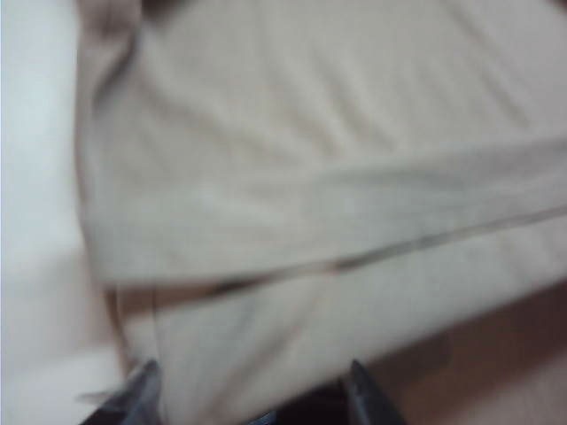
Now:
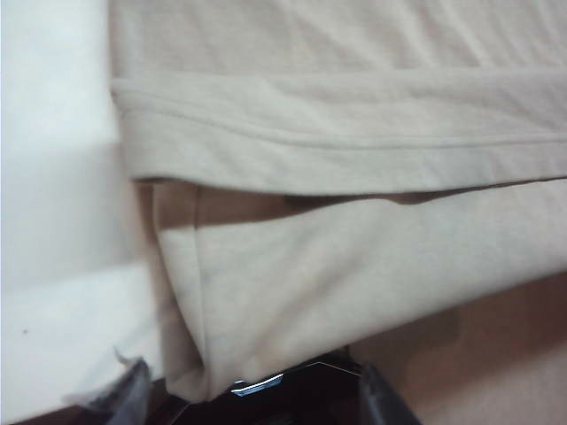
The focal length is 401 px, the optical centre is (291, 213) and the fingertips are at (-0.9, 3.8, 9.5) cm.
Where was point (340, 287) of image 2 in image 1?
[286, 347]
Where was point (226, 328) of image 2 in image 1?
[183, 395]
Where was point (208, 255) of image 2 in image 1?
[166, 333]
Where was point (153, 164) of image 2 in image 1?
[112, 270]
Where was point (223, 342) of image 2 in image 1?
[181, 408]
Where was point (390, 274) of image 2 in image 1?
[333, 329]
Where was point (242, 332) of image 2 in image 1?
[198, 395]
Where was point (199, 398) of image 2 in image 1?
out of view
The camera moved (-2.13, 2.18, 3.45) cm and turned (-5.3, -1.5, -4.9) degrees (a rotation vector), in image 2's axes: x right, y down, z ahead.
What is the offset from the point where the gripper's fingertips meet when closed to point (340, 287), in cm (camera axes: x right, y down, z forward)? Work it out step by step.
In image 1: (286, 347)
Lens distortion: small
Without the rotation = (286, 347) rotated by (5.3, 1.5, 4.9) degrees = (287, 306)
Parallax in x = 287 - 340 = -53 px
Pixels from centre = 287 - 291 = -4 px
Depth = (focal length * move right - pixels from centre * move ahead) / parallax = (401 * (-2.13) - (-4) * 3.45) / (-53) = (-854.13 - (-13.8)) / (-53) = -840.33 / (-53) = 15.9 cm
Right of the camera = (x - centre x) * depth / focal length = (340 - 291) * 15.9 / 401 = 1.9 cm
Down from the camera = (y - centre y) * depth / focal length = (287 - 213) * 15.9 / 401 = 2.9 cm
From the fingertips = (right, down, depth) - fingertips = (1.9, 2.9, 15.9) - (-0.9, 3.8, 9.5) = (2.8, -0.9, 6.4) cm
Would the fingertips close on that exact spot? no
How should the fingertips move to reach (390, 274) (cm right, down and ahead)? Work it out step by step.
In image 1: (333, 329)
Lens distortion: small
Without the rotation = (333, 329) rotated by (5.3, 1.5, 4.9) degrees = (334, 294)
Parallax in x = 334 - 390 = -56 px
Pixels from centre = 334 - 291 = 43 px
Depth = (focal length * move right - pixels from centre * move ahead) / parallax = (401 * (-2.13) - 43 * 3.45) / (-56) = (-854.13 - 148.35) / (-56) = -1002.48 / (-56) = 17.9 cm
Right of the camera = (x - centre x) * depth / focal length = (390 - 291) * 17.9 / 401 = 4.4 cm
Down from the camera = (y - centre y) * depth / focal length = (274 - 213) * 17.9 / 401 = 2.7 cm
From the fingertips = (right, down, depth) - fingertips = (4.4, 2.7, 17.9) - (-0.9, 3.8, 9.5) = (5.3, -1.1, 8.4) cm
Would the fingertips close on that exact spot? no
